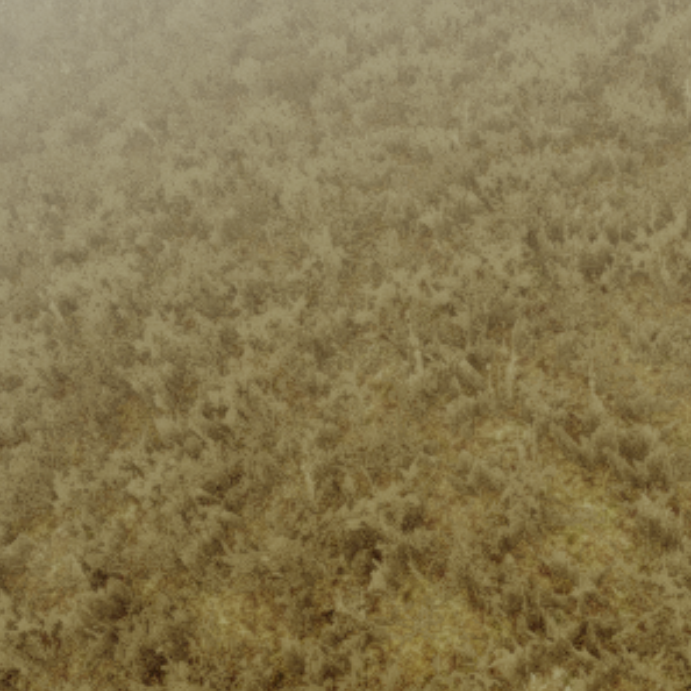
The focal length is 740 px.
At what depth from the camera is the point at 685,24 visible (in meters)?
6.63

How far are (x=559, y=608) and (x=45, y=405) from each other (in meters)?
4.24

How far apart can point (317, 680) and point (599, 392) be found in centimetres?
259

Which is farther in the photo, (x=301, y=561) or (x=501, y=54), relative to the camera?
(x=501, y=54)

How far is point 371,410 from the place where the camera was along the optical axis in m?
5.63

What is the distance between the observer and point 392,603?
185 inches

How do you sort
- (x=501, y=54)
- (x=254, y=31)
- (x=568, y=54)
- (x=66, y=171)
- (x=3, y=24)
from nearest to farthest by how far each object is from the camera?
(x=568, y=54), (x=501, y=54), (x=66, y=171), (x=254, y=31), (x=3, y=24)

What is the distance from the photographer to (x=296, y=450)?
550 cm

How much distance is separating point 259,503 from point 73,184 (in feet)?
15.5

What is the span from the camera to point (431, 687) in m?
4.26

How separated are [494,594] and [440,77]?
5.10 meters

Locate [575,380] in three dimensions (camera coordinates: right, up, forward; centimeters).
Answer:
(151, -22, 538)

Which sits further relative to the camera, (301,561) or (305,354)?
(305,354)

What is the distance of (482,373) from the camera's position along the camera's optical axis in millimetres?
5594

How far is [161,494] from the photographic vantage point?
5.15 meters

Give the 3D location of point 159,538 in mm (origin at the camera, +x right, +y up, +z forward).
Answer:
(-1238, -1252, 4803)

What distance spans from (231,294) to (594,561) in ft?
11.1

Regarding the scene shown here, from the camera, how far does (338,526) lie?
475cm

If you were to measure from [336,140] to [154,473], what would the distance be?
423 centimetres

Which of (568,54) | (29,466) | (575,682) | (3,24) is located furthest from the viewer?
(3,24)

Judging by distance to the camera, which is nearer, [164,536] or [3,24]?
[164,536]

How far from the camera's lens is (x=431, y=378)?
542cm

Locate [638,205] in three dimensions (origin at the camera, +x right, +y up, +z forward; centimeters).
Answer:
(213, 106, 591)
